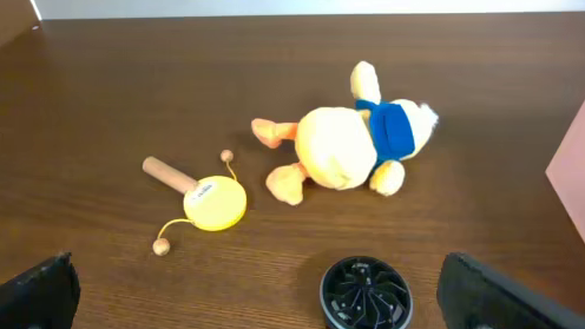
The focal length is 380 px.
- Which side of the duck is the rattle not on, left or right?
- right
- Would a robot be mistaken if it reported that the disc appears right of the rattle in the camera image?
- no
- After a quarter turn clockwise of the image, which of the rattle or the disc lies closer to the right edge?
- the rattle
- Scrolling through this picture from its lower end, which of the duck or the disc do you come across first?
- the disc
